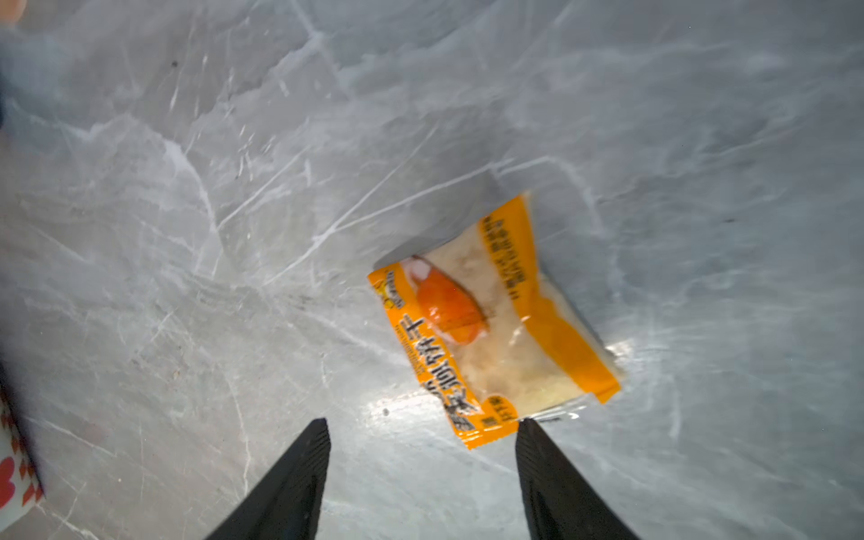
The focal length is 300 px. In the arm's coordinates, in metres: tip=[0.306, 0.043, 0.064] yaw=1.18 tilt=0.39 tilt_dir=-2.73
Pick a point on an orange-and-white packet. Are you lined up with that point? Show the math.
Orange-and-white packet: at (505, 355)
Where the gripper would land: (440, 375)
Gap right in the picture ~ 0.025 m
Gap up in the picture ~ 0.015 m
Picture right, in the arm's axes = (cos(yaw), sin(yaw)) = (cos(1.18), sin(1.18)) = (0.381, 0.925)
Picture up, in the arm's axes = (-sin(yaw), cos(yaw)) = (-0.925, 0.381)
Move = gap right * picture right + gap up * picture up = 0.025 * (0.381, 0.925) + 0.015 * (-0.925, 0.381) = (-0.004, 0.029) m
New position = tip + move = (0.306, 0.043) + (-0.004, 0.029) = (0.302, 0.072) m
Length of the move = sqrt((-0.004)**2 + 0.029**2) = 0.029 m
Lined up (within 0.02 m)? 0.029 >= 0.02, so no
